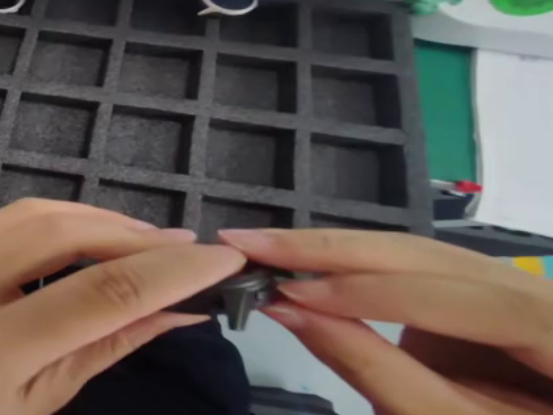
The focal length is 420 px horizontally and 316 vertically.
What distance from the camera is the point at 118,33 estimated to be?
12.10 inches

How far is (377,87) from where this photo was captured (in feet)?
1.40

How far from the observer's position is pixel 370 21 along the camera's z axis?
44.3 centimetres

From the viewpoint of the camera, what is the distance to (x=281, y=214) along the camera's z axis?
35.4cm

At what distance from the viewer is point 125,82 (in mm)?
324

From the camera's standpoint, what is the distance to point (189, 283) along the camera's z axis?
0.383ft

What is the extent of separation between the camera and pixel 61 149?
0.951 ft

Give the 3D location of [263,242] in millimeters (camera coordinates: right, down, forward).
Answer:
(-2, 13, 142)

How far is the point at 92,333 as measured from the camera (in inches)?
4.10

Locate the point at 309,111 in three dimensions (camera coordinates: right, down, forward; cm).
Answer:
(2.8, -8.8, 37.0)

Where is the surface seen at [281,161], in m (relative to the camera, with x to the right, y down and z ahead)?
(0.010, -0.041, 0.374)

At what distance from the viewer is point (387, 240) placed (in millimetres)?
157
